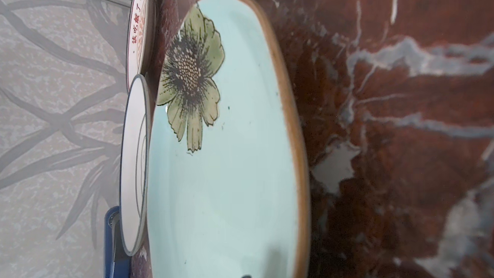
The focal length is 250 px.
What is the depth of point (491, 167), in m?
0.055
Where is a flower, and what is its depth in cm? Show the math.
Location: (196, 54)
Edge pixels: (184, 132), (198, 6)
Span in the image = sqrt((198 - 184)**2 + (132 - 6)**2) = 127 px
Real span ~ 8.3 cm
Distance = focal length * real span / span in the image = 250 * 8.3 / 127 = 16.3 cm
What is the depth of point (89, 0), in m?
0.581
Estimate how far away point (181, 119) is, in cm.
19.5
